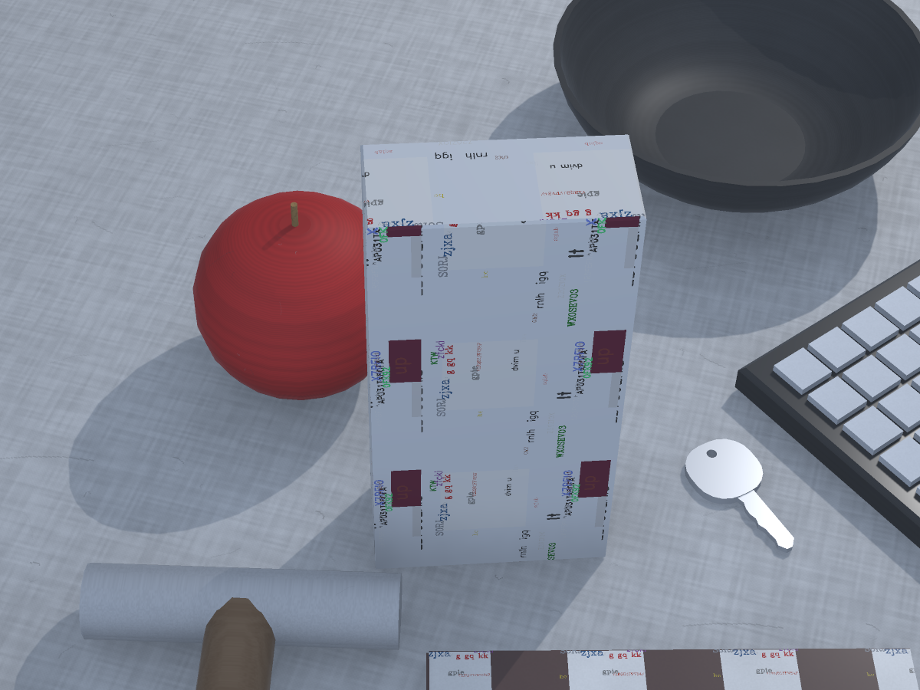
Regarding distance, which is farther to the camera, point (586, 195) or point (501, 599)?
point (501, 599)

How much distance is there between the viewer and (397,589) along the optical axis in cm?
64.7

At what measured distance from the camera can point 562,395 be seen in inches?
24.44

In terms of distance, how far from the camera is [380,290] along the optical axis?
1.895 feet

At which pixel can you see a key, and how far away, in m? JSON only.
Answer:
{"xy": [734, 484], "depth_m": 0.710}

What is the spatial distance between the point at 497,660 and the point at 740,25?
1.195ft

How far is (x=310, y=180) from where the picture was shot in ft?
2.715

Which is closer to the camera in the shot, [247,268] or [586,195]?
[586,195]

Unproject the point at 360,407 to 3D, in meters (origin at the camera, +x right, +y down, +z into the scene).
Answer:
(-0.039, 0.025, 0.738)

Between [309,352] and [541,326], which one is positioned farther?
[309,352]

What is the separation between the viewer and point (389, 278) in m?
0.574

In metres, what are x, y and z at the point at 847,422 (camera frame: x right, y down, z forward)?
(0.148, 0.030, 0.714)

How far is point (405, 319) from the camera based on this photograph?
0.588 meters

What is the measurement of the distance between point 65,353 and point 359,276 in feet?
0.455

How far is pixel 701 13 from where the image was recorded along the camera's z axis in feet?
2.867

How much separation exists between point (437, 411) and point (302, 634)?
0.094 metres

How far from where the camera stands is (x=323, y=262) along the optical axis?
69.1cm

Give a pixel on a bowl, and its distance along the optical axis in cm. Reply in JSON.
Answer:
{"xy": [744, 93], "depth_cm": 86.7}

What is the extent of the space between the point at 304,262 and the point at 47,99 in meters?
0.233
